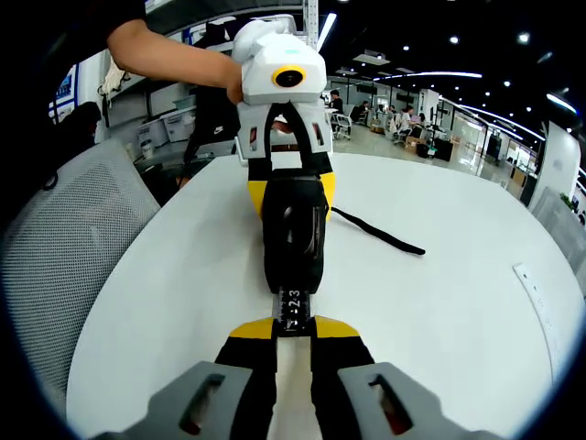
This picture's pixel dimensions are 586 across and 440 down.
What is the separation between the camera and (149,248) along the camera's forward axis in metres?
0.20

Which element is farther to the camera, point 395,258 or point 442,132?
point 442,132

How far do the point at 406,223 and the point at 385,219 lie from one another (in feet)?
0.11

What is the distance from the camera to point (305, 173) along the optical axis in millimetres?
148

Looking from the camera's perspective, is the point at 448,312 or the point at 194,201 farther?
the point at 194,201

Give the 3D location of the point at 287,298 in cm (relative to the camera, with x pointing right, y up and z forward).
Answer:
(-0.6, -5.2, 13.3)

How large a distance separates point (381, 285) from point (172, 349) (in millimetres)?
190

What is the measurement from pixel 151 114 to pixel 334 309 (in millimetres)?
2029

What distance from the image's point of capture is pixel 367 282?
0.541 ft

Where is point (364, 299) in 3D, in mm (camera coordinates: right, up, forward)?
(59, -63, 151)

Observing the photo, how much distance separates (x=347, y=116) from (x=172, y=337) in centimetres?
441.1

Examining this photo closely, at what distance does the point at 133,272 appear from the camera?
16.2 cm

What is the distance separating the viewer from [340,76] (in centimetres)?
432.1

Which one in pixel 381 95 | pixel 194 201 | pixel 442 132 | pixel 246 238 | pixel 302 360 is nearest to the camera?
pixel 302 360

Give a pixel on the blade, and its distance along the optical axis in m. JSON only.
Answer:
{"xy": [295, 307], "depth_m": 0.125}

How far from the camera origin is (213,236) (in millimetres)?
217

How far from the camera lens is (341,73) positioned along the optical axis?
426.4 cm

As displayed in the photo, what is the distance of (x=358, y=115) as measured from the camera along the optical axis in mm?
4857
